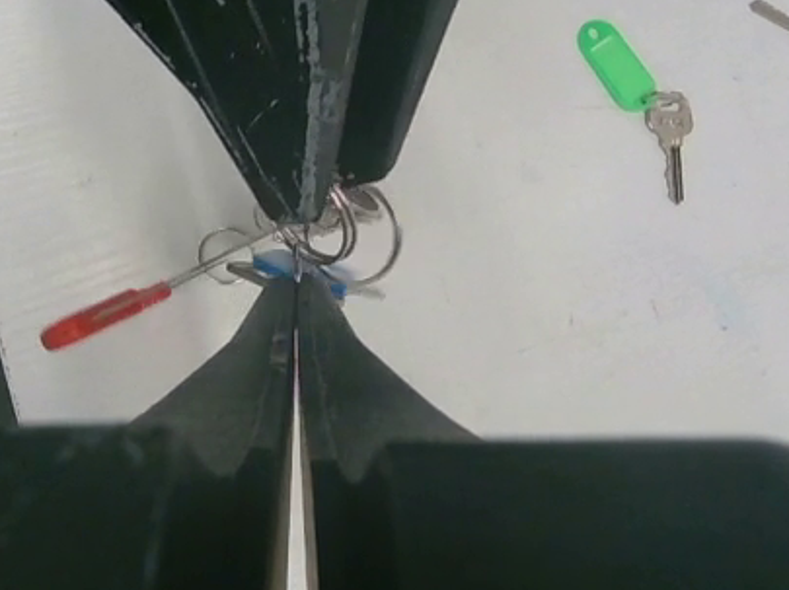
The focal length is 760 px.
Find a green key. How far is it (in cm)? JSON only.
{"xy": [622, 73], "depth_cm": 35.1}
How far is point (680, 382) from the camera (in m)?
0.335
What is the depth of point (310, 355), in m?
0.102
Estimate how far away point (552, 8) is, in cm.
35.4
